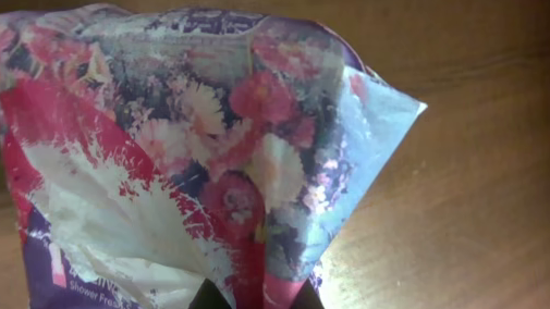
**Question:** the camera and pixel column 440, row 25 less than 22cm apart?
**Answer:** no

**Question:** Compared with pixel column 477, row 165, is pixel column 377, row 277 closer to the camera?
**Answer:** yes

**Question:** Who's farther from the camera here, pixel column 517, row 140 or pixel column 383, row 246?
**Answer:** pixel column 517, row 140

